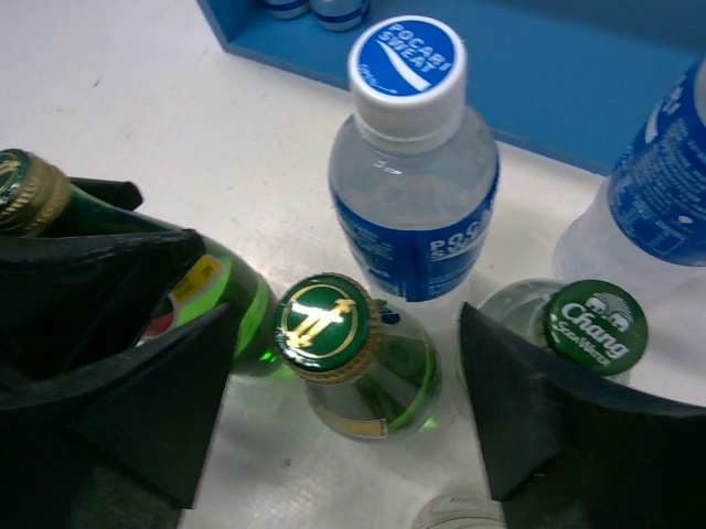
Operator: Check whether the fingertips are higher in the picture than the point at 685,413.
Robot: yep
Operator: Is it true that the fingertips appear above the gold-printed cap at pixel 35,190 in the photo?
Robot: nope
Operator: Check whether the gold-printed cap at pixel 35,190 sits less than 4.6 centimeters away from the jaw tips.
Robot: nope
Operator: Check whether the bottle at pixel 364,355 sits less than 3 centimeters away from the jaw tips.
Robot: nope
